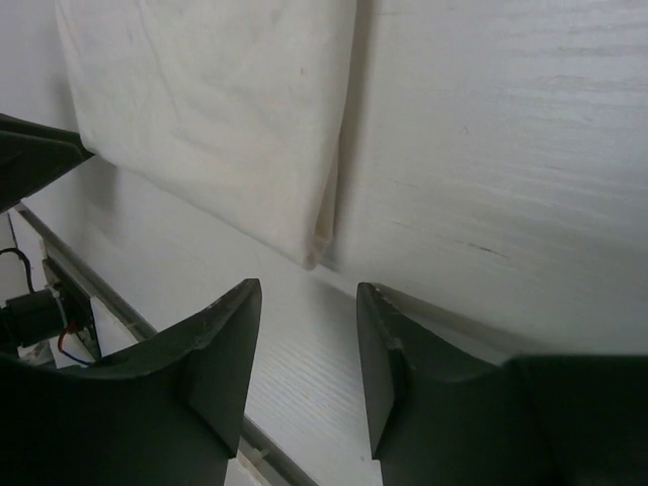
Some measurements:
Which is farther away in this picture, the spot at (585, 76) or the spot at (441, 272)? the spot at (441, 272)
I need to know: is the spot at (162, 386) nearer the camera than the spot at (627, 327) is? yep
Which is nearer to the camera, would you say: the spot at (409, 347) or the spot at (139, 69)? the spot at (409, 347)
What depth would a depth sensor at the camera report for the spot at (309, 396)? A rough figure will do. approximately 20 centimeters
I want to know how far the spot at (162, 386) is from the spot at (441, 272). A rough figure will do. approximately 9 centimeters
